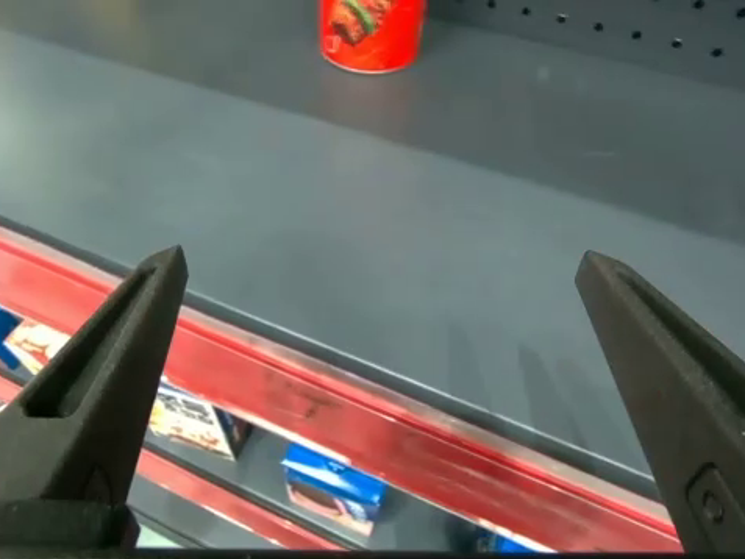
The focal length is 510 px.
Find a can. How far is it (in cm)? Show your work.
Pixel: (370, 28)
Edges: (320, 36), (420, 36)
Size in pixels = 420 - 320 = 100 px
Actual size ≈ 6.9 cm
Distance = focal length × actual size / size in pixels = 510 × 6.9 / 100 = 35.2 cm
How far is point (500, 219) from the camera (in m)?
0.27
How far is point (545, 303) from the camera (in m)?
0.24
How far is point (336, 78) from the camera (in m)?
0.34
